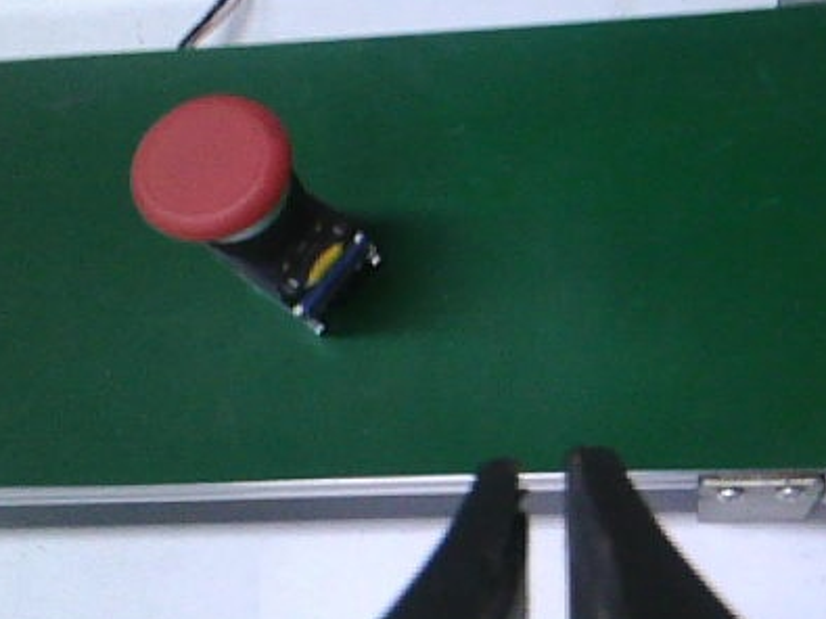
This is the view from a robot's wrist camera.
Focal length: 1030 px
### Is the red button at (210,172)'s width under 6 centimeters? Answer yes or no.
Yes.

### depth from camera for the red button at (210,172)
Approx. 24 centimeters.

